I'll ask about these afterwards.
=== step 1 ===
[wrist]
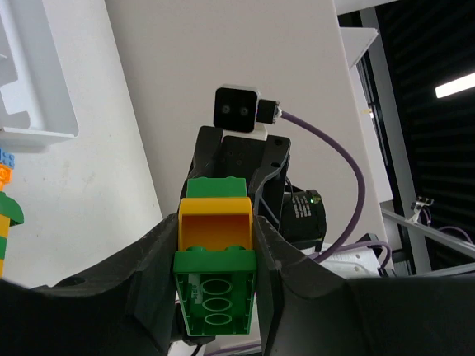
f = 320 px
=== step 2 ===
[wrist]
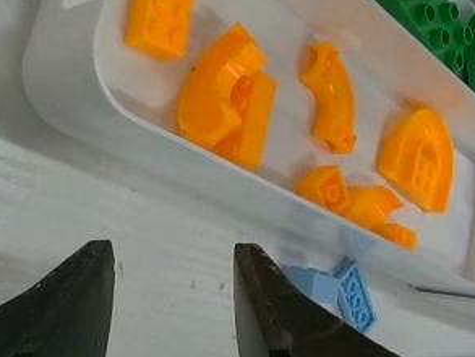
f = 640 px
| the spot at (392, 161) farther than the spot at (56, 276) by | 0.16 metres. |
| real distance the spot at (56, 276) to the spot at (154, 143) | 0.06 metres. |
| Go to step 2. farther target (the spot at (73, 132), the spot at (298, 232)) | The spot at (298, 232). |
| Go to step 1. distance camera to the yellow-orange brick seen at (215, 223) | 0.14 metres. |
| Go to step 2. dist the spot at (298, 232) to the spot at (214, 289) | 0.04 metres. |
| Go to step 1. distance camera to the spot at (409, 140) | 3.68 metres. |
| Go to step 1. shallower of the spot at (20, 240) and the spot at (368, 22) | The spot at (20, 240). |
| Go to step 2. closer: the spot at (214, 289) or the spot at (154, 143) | The spot at (154, 143). |
